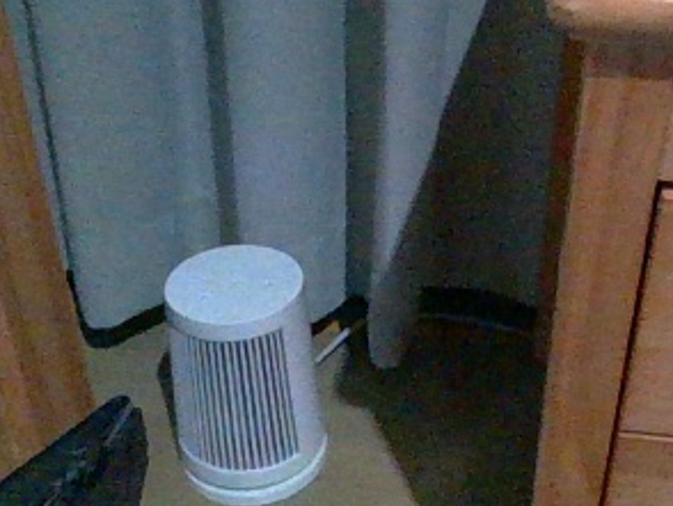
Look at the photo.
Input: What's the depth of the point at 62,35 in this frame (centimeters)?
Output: ~76 centimeters
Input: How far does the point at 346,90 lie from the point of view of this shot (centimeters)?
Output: ~81 centimeters
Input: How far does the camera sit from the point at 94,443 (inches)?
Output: ~4 inches
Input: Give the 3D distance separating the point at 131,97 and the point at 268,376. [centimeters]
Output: ~27 centimeters
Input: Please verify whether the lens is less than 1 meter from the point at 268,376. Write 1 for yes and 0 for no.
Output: 1
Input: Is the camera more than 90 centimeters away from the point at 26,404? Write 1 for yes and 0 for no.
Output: 0
